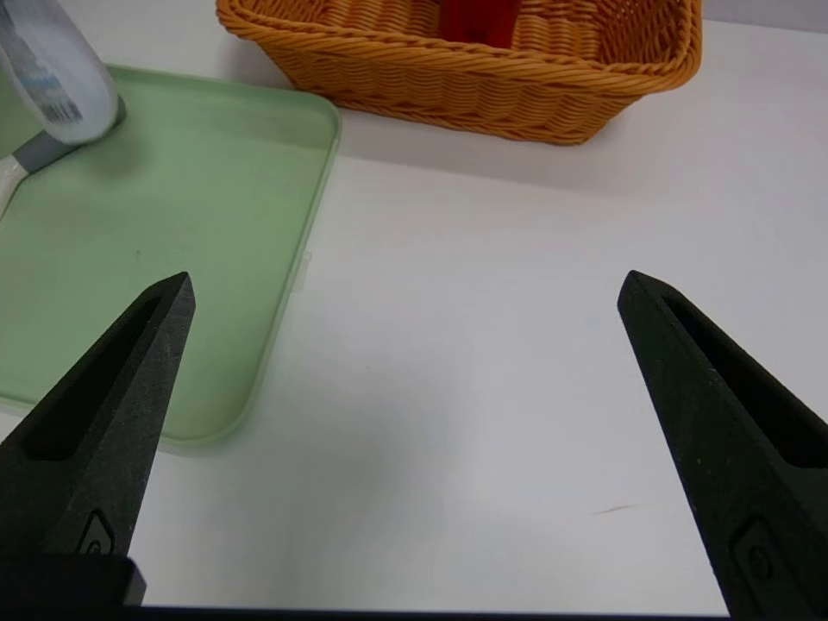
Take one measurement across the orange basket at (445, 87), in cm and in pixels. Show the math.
Actual size ≈ 25.6 cm
Edges: (285, 72), (694, 72)
Apparent size = 694 - 285 = 409 px
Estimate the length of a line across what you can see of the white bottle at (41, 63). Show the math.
Actual size ≈ 4.7 cm
Edges: (14, 83), (82, 35)
Apparent size = √((82 - 14)² + (83 - 35)²) = 83 px
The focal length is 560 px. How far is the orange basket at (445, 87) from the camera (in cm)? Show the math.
Depth = focal length · actual size / apparent size = 560 · 25.6 / 409 = 35.1 cm
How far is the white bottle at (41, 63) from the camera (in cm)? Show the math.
Depth = focal length · actual size / apparent size = 560 · 4.7 / 83 = 31.7 cm
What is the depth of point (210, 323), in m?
0.34
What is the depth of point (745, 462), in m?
0.07
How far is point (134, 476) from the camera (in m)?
0.09
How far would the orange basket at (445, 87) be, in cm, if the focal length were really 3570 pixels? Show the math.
Depth = focal length · actual size / apparent size = 3570 · 25.6 / 409 = 223.5 cm
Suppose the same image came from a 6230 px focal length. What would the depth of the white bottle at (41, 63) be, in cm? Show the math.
Depth = focal length · actual size / apparent size = 6230 · 4.7 / 83 = 352.8 cm
